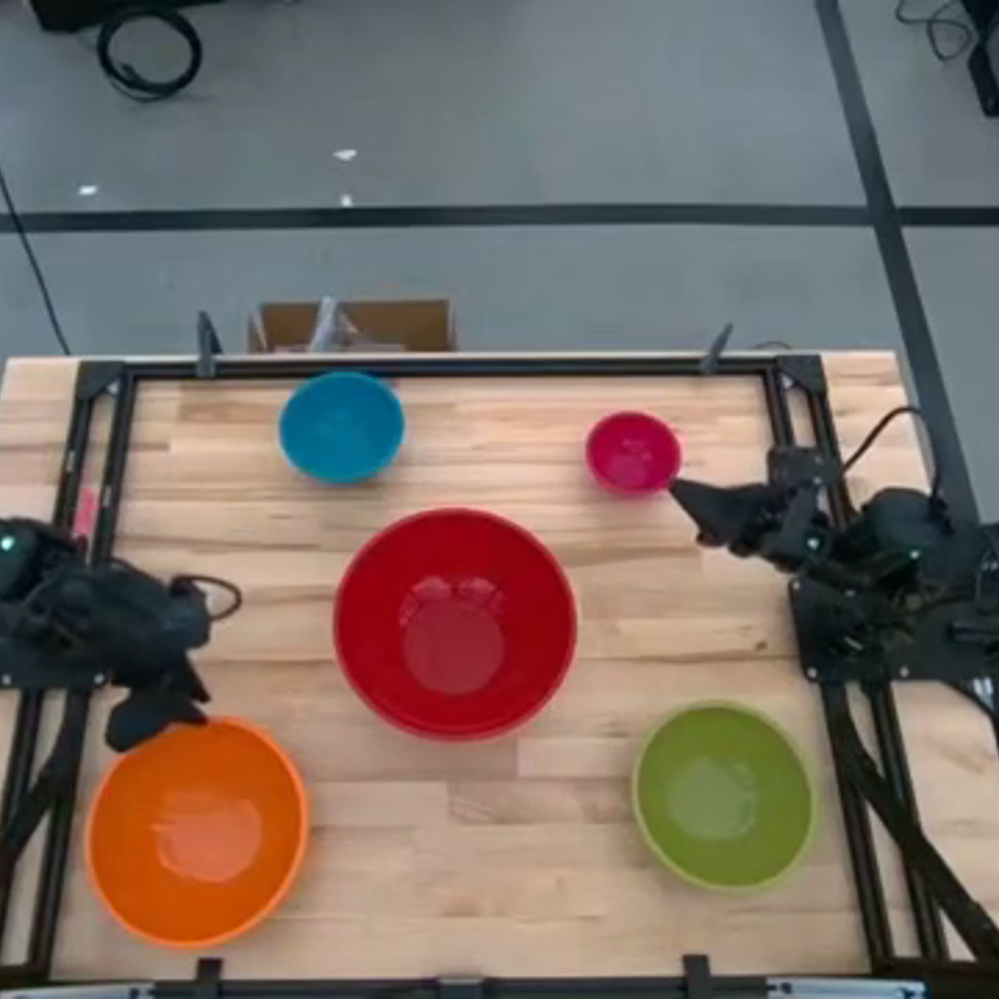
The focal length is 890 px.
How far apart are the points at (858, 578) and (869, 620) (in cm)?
12.3
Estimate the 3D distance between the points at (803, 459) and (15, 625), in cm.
77.7
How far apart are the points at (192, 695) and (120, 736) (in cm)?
13.2
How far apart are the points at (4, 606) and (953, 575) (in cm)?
83.7
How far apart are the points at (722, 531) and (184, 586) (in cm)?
50.2
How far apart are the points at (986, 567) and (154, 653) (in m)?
0.776
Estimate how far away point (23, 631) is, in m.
0.891
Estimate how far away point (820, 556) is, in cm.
80.2
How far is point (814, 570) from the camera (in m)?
0.810
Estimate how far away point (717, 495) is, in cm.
80.4
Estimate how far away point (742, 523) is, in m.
0.784
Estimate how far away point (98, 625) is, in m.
0.725
